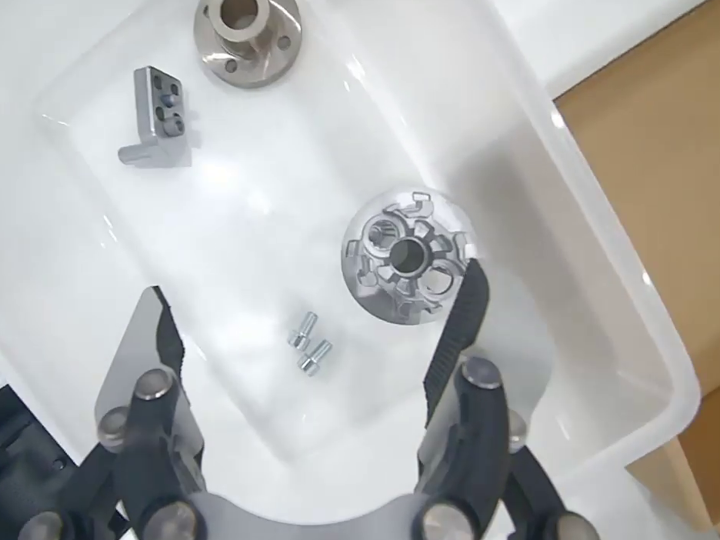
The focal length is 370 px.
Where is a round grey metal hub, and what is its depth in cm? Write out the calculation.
Pixel: (247, 21)
Edges: (197, 46), (298, 12)
Span in pixels = √((298 - 197)² + (46 - 12)²) = 107 px
Actual span ≈ 5.8 cm
Distance = focal length × actual span / span in pixels = 370 × 5.8 / 107 = 20.1 cm
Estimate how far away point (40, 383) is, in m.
0.13
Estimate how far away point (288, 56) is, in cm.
19.8
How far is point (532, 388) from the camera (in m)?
0.08
